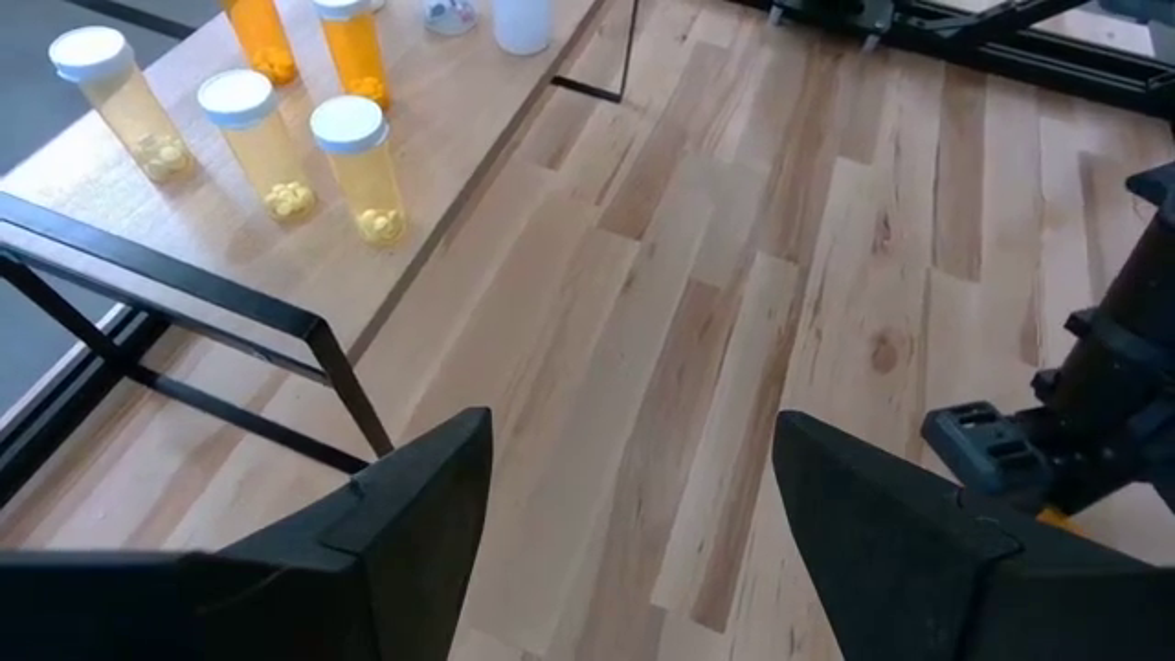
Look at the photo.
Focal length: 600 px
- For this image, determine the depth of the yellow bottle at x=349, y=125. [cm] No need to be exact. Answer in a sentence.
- From where the picture was taken, the yellow bottle at x=349, y=125 is about 22 cm away.
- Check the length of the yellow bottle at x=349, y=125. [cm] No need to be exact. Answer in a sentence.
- The physical length of the yellow bottle at x=349, y=125 comes to roughly 6 cm.
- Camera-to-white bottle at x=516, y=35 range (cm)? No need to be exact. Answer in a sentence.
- The image puts the white bottle at x=516, y=35 at a depth of 34 cm.
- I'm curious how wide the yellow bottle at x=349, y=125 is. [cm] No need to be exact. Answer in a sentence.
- The width across the yellow bottle at x=349, y=125 works out to 2 cm.
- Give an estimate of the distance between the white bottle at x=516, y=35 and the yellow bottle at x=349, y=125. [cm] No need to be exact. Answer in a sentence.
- The distance from the white bottle at x=516, y=35 to the yellow bottle at x=349, y=125 is 16 cm.
